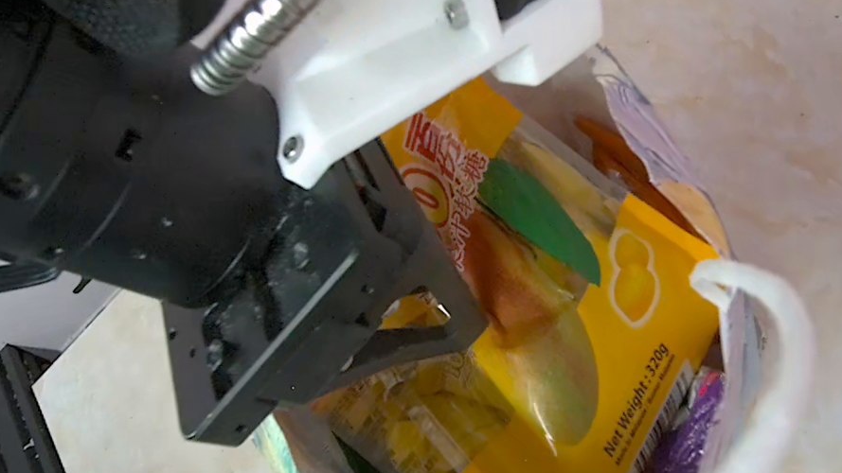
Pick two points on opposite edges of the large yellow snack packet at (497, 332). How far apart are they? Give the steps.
Real size ~ 13.5 cm
Endpoints: (396, 472), (608, 182)
Apparent size = sqrt((608 - 396)**2 + (472 - 182)**2) = 359 px
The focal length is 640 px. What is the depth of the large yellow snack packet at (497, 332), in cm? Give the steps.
Distance from the camera = focal length * real size / apparent size = 640 * 13.5 / 359 = 24.1 cm
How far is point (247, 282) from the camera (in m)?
0.155
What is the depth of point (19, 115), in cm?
11.5
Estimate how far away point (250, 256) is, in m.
0.154
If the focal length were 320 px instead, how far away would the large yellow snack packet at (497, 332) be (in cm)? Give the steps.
Distance from the camera = focal length * real size / apparent size = 320 * 13.5 / 359 = 12.0 cm
